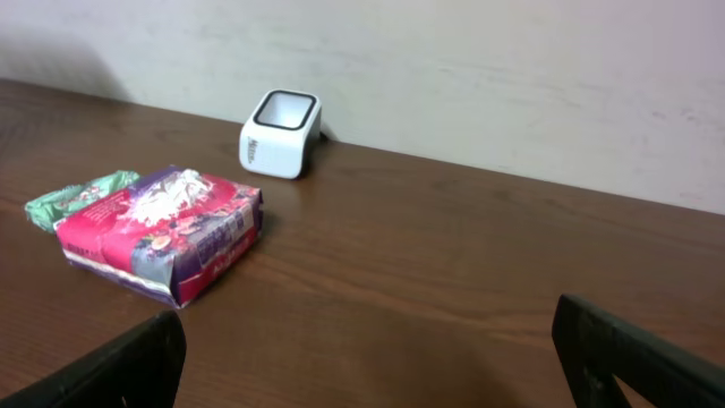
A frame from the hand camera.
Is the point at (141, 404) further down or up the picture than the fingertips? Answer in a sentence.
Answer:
In the picture, the point at (141, 404) appears further down.
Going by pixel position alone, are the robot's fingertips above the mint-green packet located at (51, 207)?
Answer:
No.
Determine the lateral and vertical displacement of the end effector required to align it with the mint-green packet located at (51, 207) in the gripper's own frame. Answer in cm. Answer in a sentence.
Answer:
Shift 28.9cm left and 7.4cm down.
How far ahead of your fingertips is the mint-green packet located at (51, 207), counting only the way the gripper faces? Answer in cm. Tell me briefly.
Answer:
Estimated 23.3cm.
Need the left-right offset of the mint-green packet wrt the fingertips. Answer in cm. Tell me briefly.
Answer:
For the mint-green packet: 28.9cm left.
